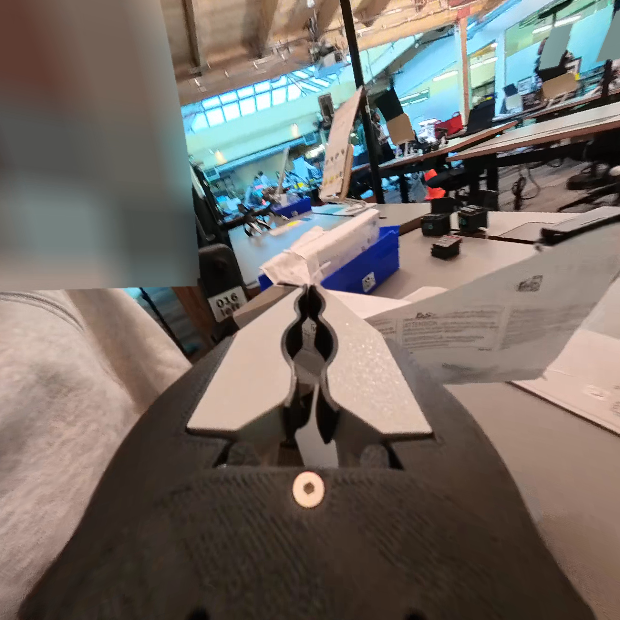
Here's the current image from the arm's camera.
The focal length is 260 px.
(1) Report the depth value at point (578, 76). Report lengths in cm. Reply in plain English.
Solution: Looks like 309.0 cm.
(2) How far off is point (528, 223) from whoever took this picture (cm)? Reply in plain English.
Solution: About 62.9 cm from the camera.
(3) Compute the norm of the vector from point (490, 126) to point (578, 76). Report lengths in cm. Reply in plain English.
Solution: Looks like 177.5 cm.
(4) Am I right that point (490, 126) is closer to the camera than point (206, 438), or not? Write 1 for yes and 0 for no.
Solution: 0
